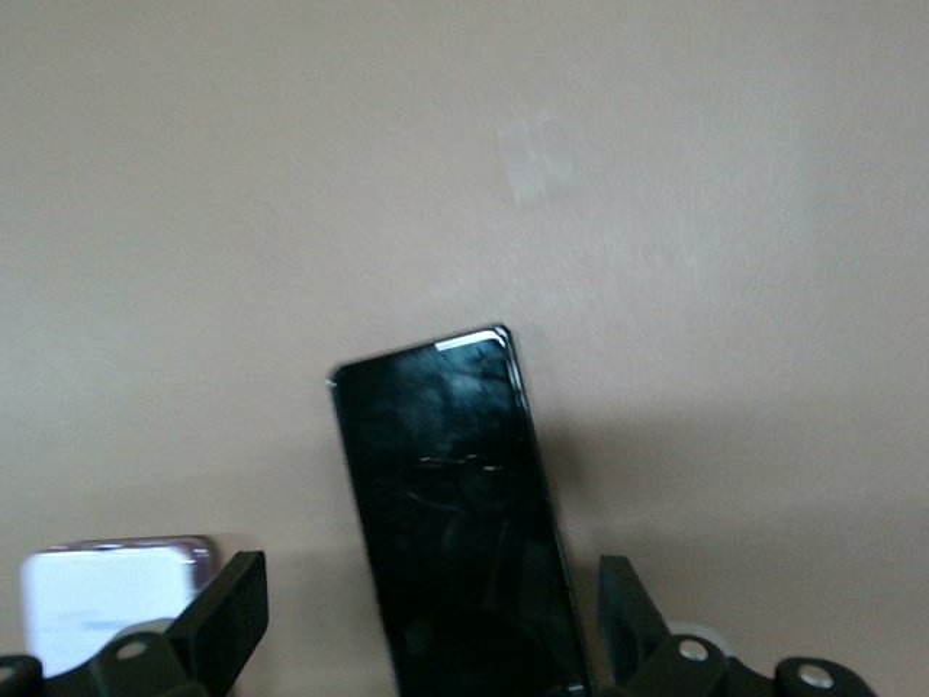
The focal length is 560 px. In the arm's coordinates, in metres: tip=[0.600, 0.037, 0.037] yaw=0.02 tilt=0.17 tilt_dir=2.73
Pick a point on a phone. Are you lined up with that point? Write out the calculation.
Phone: pixel (469, 569)
Where the gripper would land: (456, 527)
Error right in the picture ~ 0.004 m
Error up in the picture ~ -0.015 m
Picture right, in the arm's axes = (cos(yaw), sin(yaw)) = (cos(0.02), sin(0.02)) = (1.000, 0.020)
Picture up, in the arm's axes = (-sin(yaw), cos(yaw)) = (-0.020, 1.000)
Move = error right * picture right + error up * picture up = 0.004 * (1.000, 0.020) + (-0.015) * (-0.020, 1.000) = (0.004, -0.015) m
Target = tip + move = (0.600, 0.037) + (0.004, -0.015) = (0.604, 0.022) m
Distance to move = sqrt(0.004**2 + (-0.015)**2) = 0.016 m
Lined up (within 0.02 m)? 0.016 < 0.02, so yes
